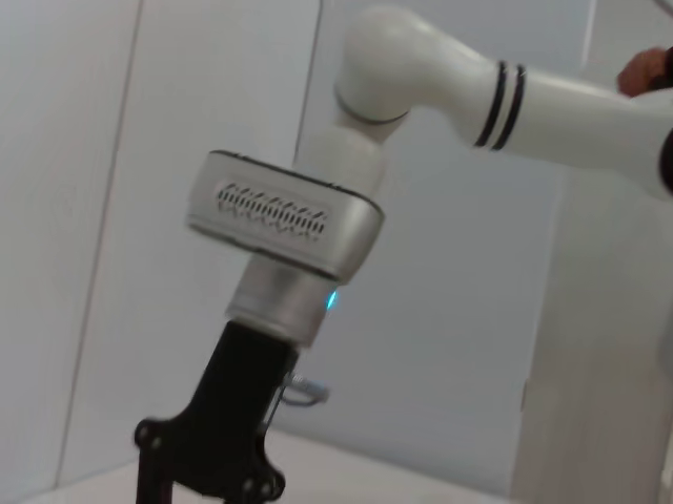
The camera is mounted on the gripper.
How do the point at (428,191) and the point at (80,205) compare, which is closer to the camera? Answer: point at (80,205)
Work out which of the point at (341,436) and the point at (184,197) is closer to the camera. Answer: point at (184,197)
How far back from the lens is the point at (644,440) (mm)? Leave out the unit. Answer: 1720
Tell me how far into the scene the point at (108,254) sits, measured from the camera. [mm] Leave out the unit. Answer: 630
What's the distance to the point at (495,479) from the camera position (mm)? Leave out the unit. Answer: 899
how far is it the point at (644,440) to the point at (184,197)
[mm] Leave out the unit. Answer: 1513
